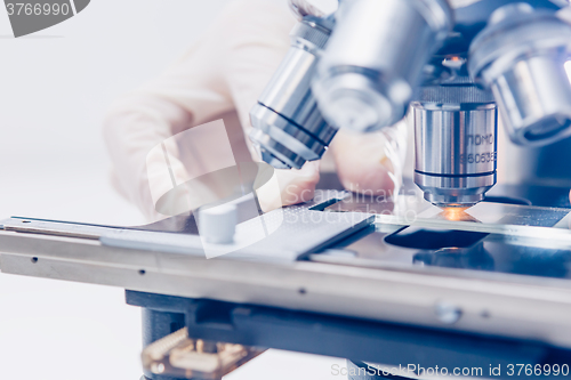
the silver objective lens at (294, 103) width estimate: 2.2 cm
real length of the silver objective lens at (294, 103): 4.1 cm
